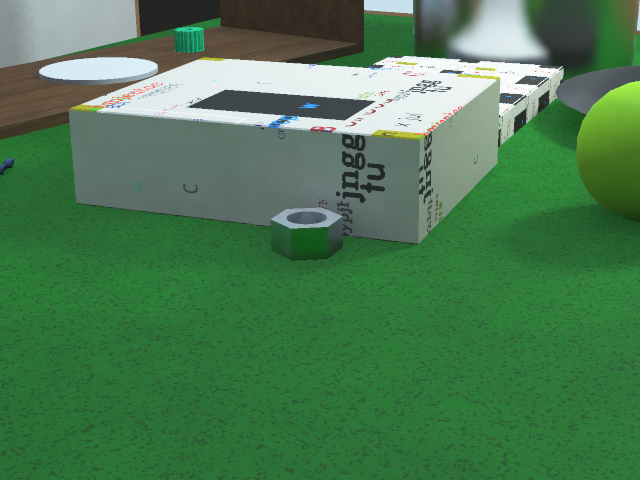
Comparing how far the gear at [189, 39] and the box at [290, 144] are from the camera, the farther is the gear.
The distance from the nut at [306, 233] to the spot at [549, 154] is 250 mm.
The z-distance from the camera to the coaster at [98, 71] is 1000 mm.
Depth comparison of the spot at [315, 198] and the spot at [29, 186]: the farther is the spot at [29, 186].
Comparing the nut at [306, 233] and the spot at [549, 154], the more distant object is the spot at [549, 154].
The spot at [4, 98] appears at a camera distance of 924 mm.
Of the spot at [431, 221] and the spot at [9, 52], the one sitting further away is the spot at [9, 52].
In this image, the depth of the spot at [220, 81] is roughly 740 mm.
